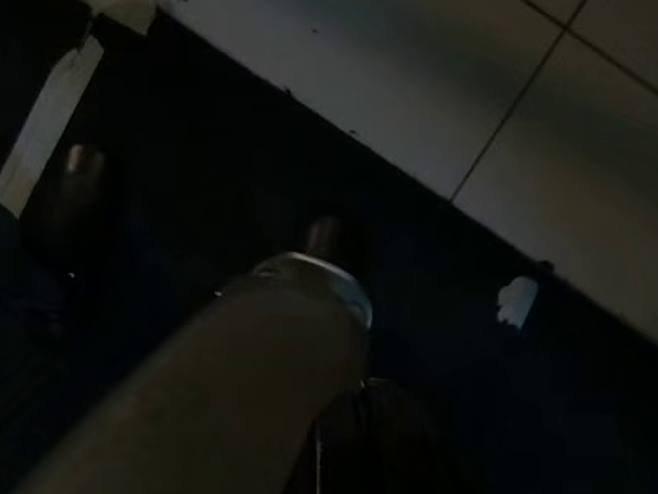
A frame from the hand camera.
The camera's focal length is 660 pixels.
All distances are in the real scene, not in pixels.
**Work out how far the point at column 246, row 46 is from the point at column 551, row 33. Tell me briefly.**
Roughly 25.8 centimetres in a straight line.

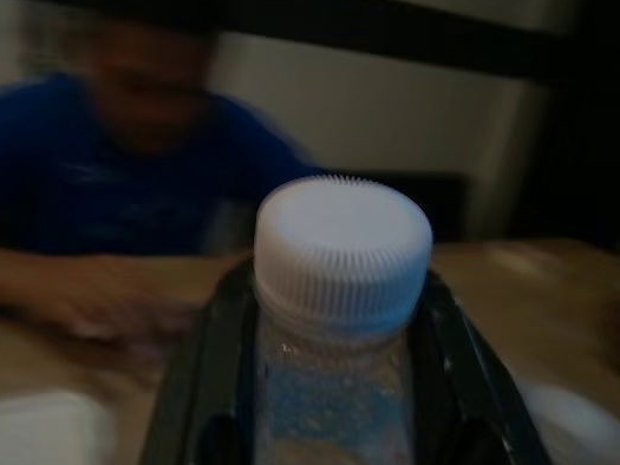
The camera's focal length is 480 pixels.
**Work out how far the point at column 305, row 253 is from the point at column 265, row 288. Tell me briefly.**
Roughly 1.1 centimetres in a straight line.

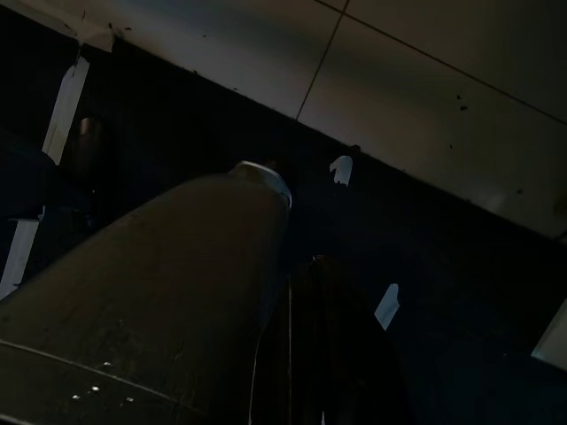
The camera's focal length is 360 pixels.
**Work out how far the point at column 145, row 376 is from the point at column 97, row 121. Tell me briefly.**
Roughly 58.5 centimetres in a straight line.

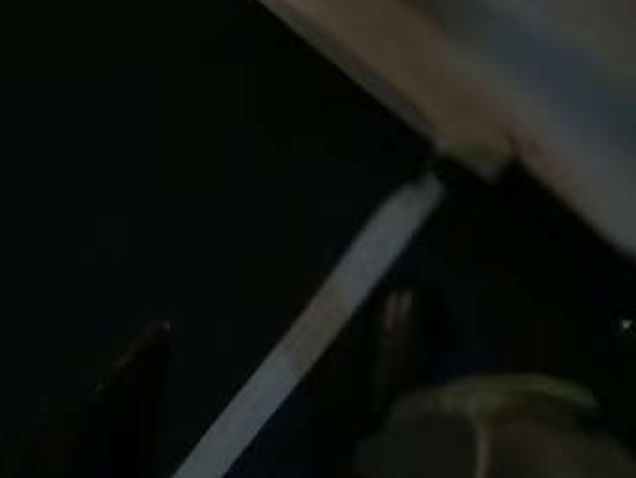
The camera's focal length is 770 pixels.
**Work out how far the point at column 344, row 339 is from the point at column 429, row 163. Tell me briefly.**
Roughly 15.8 centimetres in a straight line.

